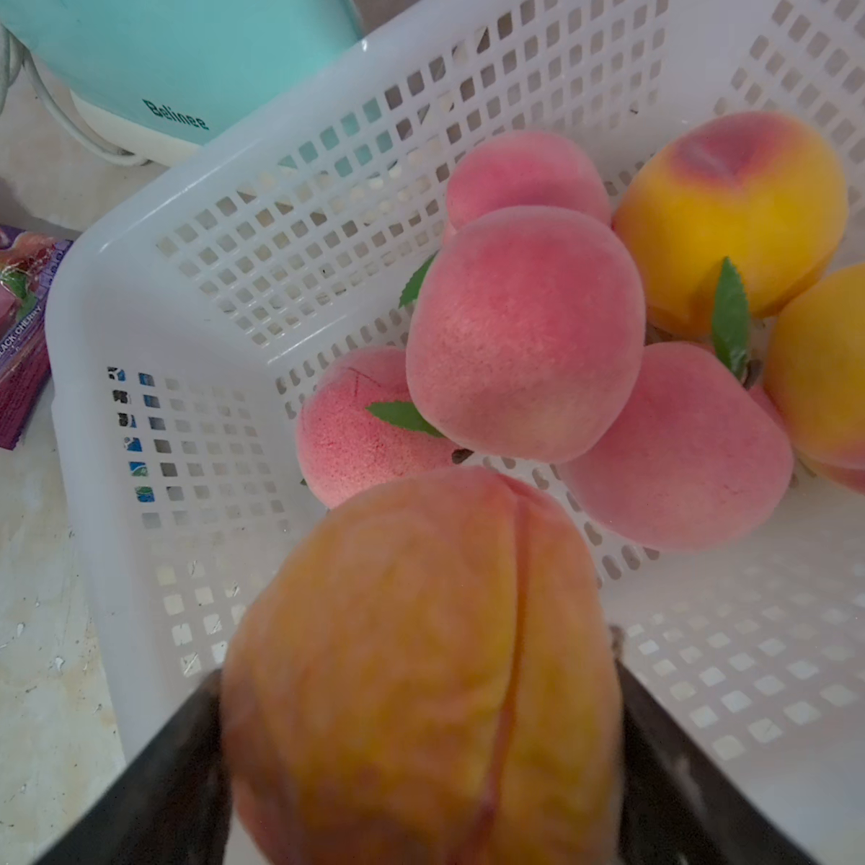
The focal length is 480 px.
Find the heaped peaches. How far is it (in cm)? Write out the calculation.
Location: (522, 332)
Endpoints: (414, 310), (643, 354)
Size in pixels = √((643 - 414)² + (354 - 310)²) = 233 px
Real size ≈ 7.0 cm
Distance = focal length · real size / size in pixels = 480 · 7.0 / 233 = 14.4 cm
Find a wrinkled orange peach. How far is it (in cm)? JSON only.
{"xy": [410, 600], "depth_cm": 7.4}
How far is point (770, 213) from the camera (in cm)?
17.4
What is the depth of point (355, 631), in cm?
7.2
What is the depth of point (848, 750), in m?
0.123
